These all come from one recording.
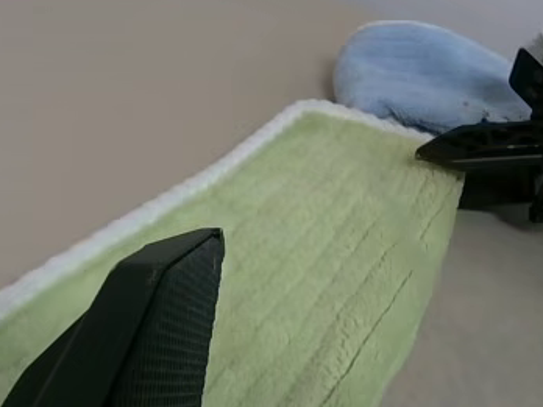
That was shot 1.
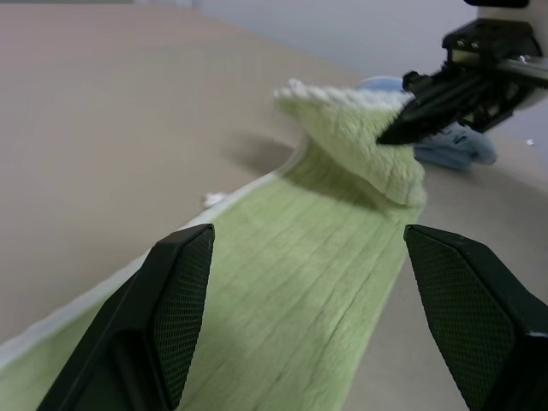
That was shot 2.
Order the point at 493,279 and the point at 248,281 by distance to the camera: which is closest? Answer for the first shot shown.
the point at 248,281
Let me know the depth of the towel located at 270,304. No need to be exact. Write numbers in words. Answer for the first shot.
twenty-two centimetres
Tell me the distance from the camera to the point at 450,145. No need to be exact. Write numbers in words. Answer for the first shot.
thirty-one centimetres
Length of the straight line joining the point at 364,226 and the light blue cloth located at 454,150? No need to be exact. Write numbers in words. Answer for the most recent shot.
twenty centimetres
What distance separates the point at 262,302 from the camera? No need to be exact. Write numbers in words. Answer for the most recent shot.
seventeen centimetres
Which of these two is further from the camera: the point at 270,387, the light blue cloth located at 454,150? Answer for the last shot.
the light blue cloth located at 454,150
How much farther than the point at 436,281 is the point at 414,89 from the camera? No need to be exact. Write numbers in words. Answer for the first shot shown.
ten centimetres
